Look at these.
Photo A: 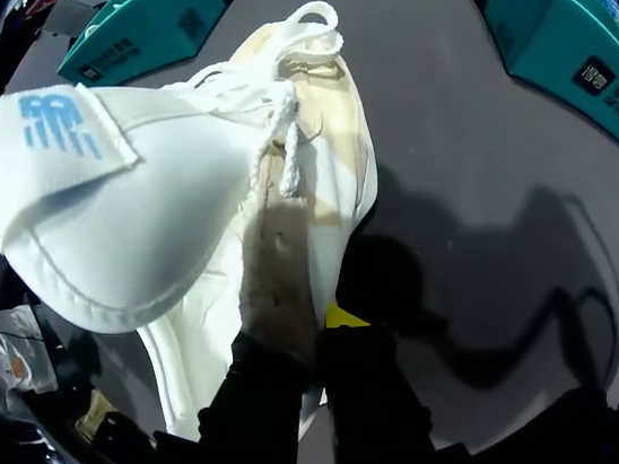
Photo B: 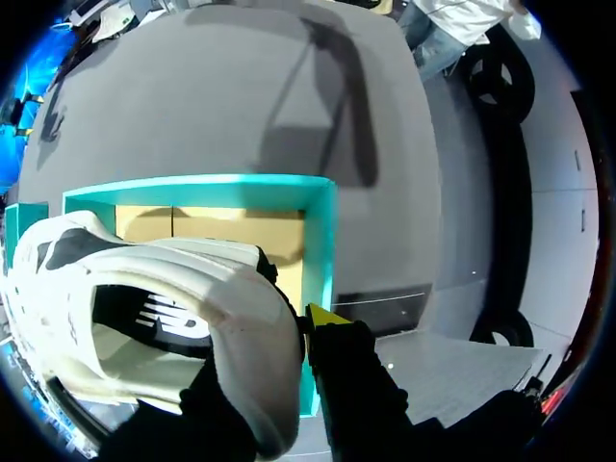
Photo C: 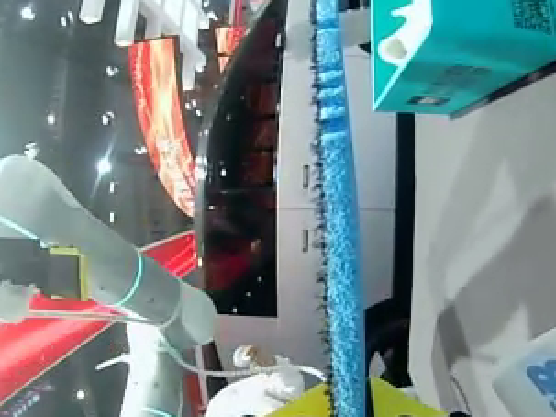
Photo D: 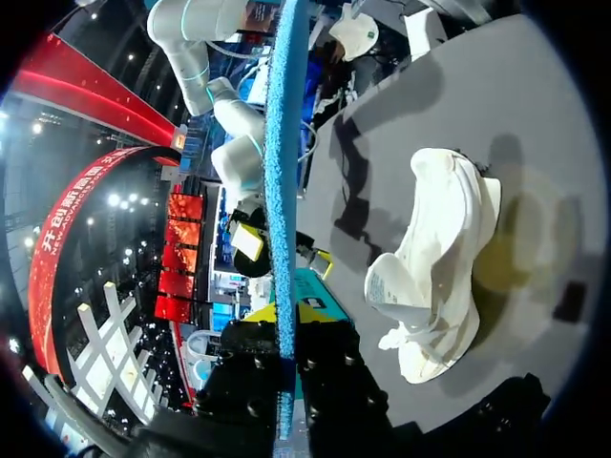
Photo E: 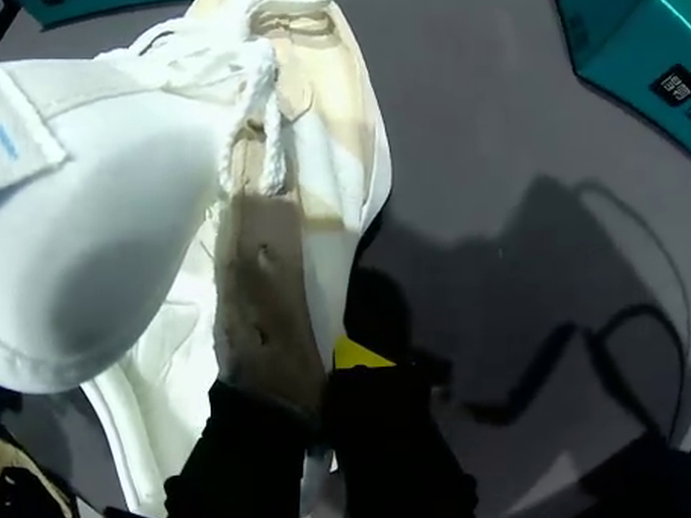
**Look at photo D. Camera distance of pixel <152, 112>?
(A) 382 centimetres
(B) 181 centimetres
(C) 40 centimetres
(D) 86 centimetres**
A

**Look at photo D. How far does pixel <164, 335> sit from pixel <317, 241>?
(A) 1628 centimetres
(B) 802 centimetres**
B

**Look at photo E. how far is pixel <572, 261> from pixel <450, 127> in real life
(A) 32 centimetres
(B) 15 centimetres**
B

